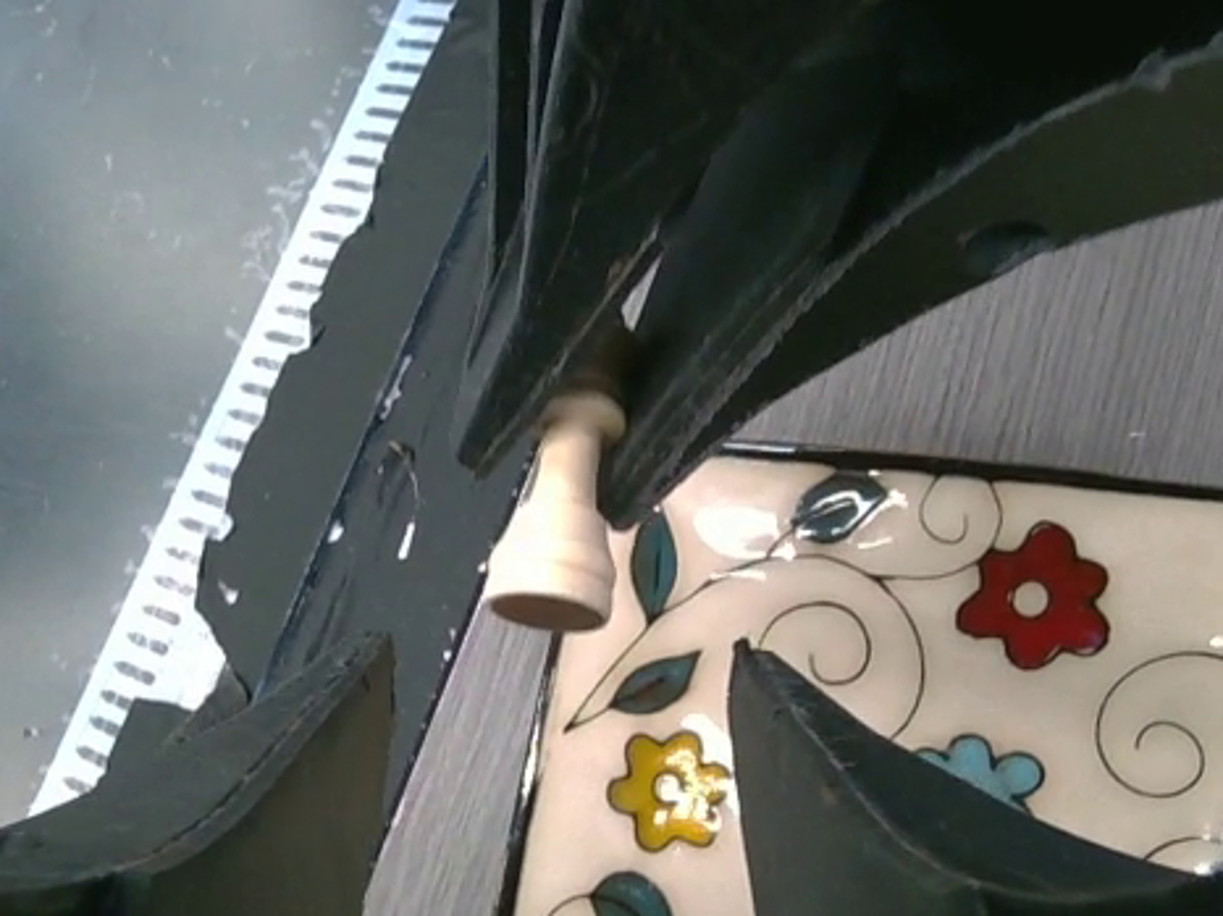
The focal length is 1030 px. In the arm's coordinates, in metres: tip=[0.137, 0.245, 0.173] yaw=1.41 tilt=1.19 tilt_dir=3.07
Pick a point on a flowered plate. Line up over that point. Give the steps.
Flowered plate: pixel (1158, 670)
Going straight down, the gripper lands at: (688, 765)
Offset right in the picture ≈ 0.124 m
Offset up in the picture ≈ 0.021 m
Picture right, in the arm's axes = (cos(yaw), sin(yaw)) = (cos(1.41), sin(1.41)) = (0.160, 0.987)
Picture up, in the arm's axes = (-sin(yaw), cos(yaw)) = (-0.987, 0.160)
Move = offset right * picture right + offset up * picture up = 0.124 * (0.160, 0.987) + 0.021 * (-0.987, 0.160) = (-0.001, 0.126) m
Goal = tip + move = (0.137, 0.245) + (-0.001, 0.126) = (0.136, 0.371) m
Distance to move = sqrt((-0.001)^2 + 0.126^2) = 0.126 m
Lined up to begin with (within 0.02 m)? 0.126 >= 0.02, so no
